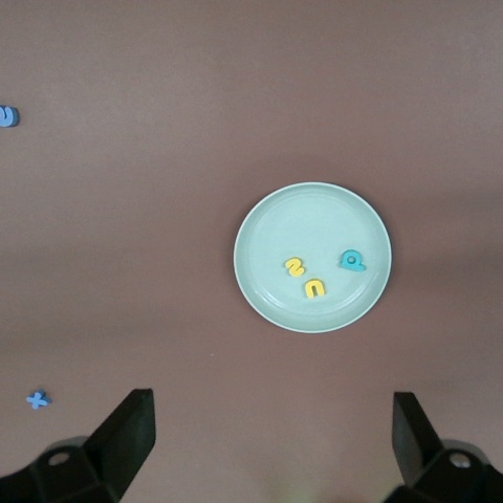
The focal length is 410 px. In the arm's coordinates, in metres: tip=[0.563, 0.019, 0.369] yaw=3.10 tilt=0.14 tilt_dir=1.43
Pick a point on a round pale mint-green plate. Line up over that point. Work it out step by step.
Round pale mint-green plate: pixel (312, 222)
Where the gripper would land: (296, 227)
Gap right in the image ≈ 0.020 m
Gap up in the image ≈ 0.006 m
Image right, in the arm's axes = (cos(yaw), sin(yaw)) = (cos(3.10), sin(3.10)) = (-0.999, 0.042)
Image up, in the arm's axes = (-sin(yaw), cos(yaw)) = (-0.042, -0.999)
Move = gap right * image right + gap up * image up = 0.020 * (-0.999, 0.042) + 0.006 * (-0.042, -0.999) = (-0.020, -0.005) m
Target = tip + move = (0.563, 0.019) + (-0.020, -0.005) = (0.543, 0.014) m
Distance to move = sqrt((-0.020)^2 + (-0.005)^2) = 0.021 m
Already lined up (within 0.02 m)? 0.021 >= 0.02, so no
